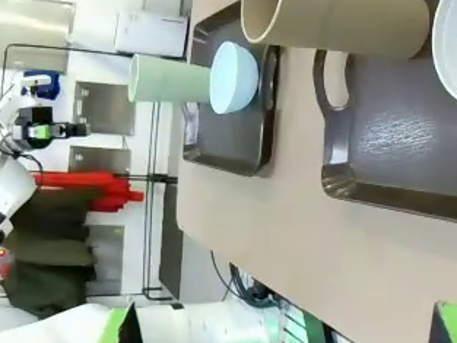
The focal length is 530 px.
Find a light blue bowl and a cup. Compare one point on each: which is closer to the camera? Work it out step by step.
Light blue bowl: pixel (234, 72), depth ≈ 77.3 cm
Cup: pixel (302, 2), depth ≈ 40.3 cm
Compare the depths: 40.3 < 77.3
Closer to the camera: cup
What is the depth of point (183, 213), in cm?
117.4
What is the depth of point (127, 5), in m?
4.318
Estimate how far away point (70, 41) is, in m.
4.156
